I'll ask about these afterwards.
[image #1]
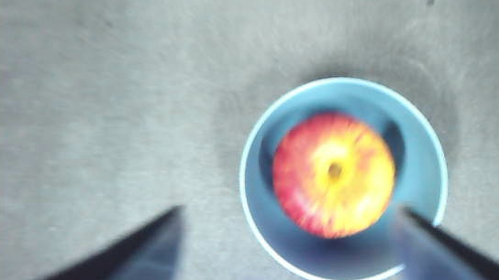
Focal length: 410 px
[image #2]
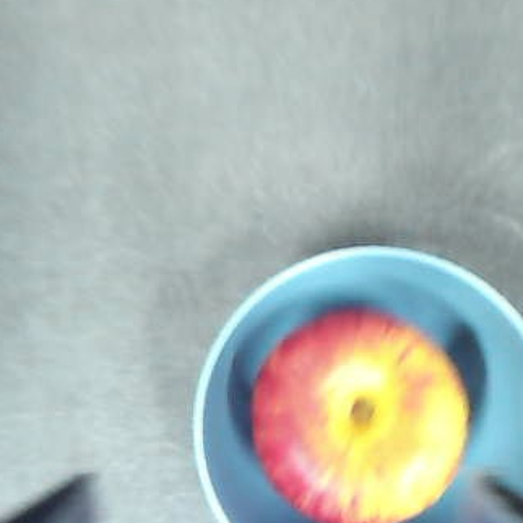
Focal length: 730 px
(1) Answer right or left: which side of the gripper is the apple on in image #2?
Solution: right
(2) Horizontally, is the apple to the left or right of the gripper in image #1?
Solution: right
